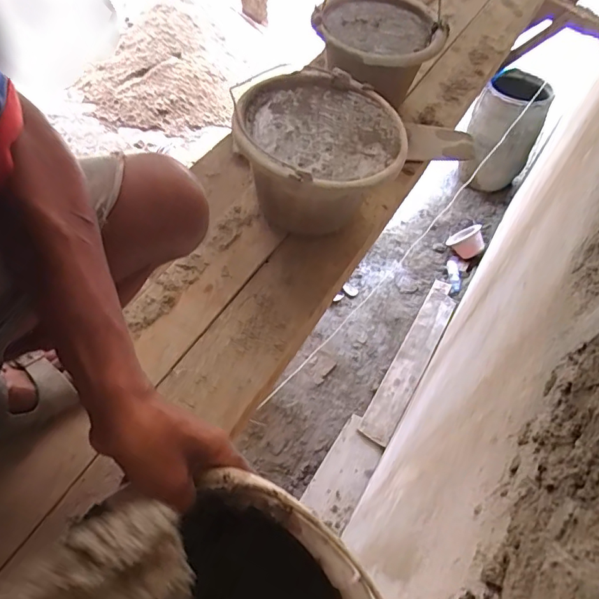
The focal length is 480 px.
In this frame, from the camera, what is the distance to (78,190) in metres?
0.353

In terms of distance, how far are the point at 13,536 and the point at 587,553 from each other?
1.891ft

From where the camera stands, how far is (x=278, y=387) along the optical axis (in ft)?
8.968

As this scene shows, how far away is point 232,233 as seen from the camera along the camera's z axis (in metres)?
0.798

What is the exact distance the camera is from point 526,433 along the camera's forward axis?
22.11 inches

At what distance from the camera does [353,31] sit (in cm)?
94.6

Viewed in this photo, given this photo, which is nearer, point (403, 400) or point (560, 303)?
point (560, 303)

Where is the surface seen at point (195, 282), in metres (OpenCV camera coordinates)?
(-0.162, -0.026, 0.749)

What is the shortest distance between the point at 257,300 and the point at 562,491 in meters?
0.463

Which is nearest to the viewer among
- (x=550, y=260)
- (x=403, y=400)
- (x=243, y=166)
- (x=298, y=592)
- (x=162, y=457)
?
(x=162, y=457)

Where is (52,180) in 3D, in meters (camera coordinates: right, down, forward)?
(-0.172, -0.083, 0.336)

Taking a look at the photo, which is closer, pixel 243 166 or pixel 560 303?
pixel 560 303

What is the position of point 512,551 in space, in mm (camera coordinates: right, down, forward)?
(195, 231, 440)

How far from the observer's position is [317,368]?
2932mm

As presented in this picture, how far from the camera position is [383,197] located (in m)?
0.876

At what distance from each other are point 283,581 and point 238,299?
1.319 feet

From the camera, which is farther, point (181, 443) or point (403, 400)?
point (403, 400)

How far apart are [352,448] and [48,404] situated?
216.2cm

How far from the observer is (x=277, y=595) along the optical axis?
0.432 metres

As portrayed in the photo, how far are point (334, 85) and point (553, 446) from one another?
600 millimetres

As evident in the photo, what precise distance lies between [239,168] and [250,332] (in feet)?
1.129

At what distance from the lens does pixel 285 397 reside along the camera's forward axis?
2652 mm

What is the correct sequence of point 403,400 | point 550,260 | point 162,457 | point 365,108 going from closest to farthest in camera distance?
1. point 162,457
2. point 365,108
3. point 550,260
4. point 403,400
